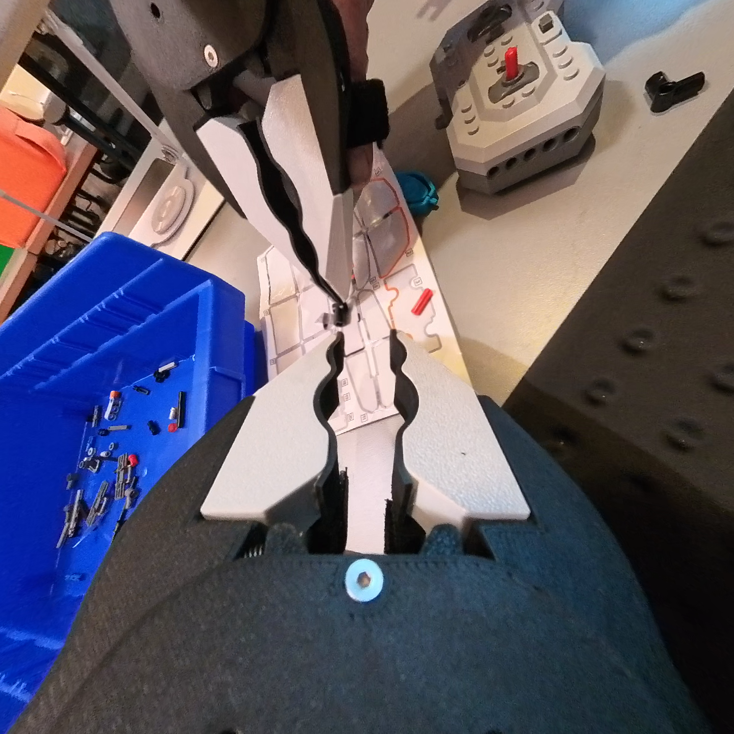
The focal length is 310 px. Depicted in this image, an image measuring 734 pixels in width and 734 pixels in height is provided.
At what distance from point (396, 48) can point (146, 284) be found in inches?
10.49

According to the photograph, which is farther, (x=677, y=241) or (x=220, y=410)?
(x=220, y=410)

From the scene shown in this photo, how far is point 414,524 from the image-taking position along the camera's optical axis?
0.133m

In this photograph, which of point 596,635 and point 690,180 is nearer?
point 596,635

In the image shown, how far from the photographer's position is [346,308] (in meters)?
0.197

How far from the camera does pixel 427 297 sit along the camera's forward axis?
0.170m

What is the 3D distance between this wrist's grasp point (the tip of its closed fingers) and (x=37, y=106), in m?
1.956

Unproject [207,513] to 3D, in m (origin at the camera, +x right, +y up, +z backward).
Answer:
(-0.033, -0.030, -0.063)

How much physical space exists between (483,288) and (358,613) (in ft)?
0.496

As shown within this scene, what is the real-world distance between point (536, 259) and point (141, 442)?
0.334 meters

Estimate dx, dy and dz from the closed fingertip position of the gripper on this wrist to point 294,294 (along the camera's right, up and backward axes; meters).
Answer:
(-0.054, 0.038, -0.077)

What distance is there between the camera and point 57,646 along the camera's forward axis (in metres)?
0.174

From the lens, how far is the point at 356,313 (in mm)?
195

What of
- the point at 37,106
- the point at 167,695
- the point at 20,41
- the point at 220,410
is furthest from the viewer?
the point at 37,106

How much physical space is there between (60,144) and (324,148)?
1875mm

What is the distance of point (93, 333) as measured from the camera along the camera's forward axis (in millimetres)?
233

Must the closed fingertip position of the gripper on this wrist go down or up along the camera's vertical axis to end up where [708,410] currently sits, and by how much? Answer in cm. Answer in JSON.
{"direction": "down", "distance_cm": 2.9}

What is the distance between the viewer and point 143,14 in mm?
113

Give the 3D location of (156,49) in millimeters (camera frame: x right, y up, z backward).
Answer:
(-82, 123, -119)

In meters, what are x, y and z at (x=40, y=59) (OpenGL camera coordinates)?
(-0.999, 0.943, -0.943)

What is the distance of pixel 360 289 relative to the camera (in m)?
0.199

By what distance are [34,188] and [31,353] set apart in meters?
1.491

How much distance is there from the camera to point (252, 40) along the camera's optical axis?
10.5cm

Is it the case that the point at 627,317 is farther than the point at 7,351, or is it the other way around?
the point at 7,351

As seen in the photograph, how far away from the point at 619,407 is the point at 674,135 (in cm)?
12.9

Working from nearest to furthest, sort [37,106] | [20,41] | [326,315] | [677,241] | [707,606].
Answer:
[707,606] < [677,241] < [326,315] < [20,41] < [37,106]

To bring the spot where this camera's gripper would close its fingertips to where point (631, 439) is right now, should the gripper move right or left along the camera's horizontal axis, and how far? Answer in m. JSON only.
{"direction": "right", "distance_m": 0.087}
